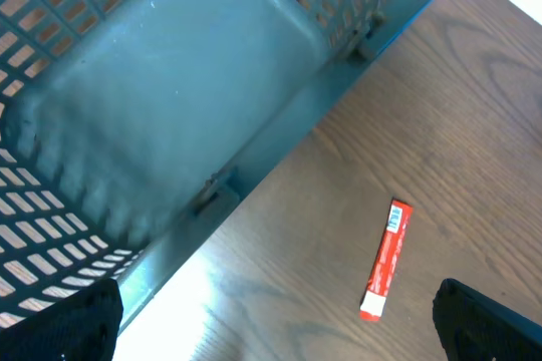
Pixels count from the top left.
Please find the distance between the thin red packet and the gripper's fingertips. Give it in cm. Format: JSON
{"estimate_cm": 37.1}
